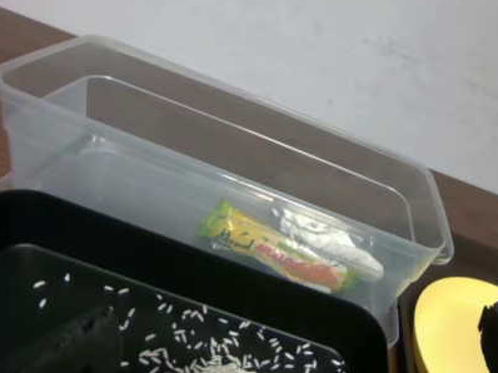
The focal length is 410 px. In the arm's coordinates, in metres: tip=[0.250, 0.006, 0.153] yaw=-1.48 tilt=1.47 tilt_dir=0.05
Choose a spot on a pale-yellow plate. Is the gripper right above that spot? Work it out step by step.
Pale-yellow plate: at (449, 357)
Where the gripper would land: below the picture
Offset right in the picture ≈ 0.189 m
Offset up in the picture ≈ 0.135 m
Picture right, in the arm's axes = (cos(yaw), sin(yaw)) = (cos(-1.48), sin(-1.48)) = (0.091, -0.996)
Picture up, in the arm's axes = (-sin(yaw), cos(yaw)) = (0.996, 0.091)
Move = offset right · picture right + offset up · picture up = 0.189 · (0.091, -0.996) + 0.135 · (0.996, 0.091) = (0.152, -0.176) m
Goal = tip + move = (0.250, 0.006) + (0.152, -0.176) = (0.402, -0.170) m
Distance to move = √(0.152² + (-0.176)²) = 0.233 m
Lined up (within 0.02 m)? 0.233 ≥ 0.02, so no
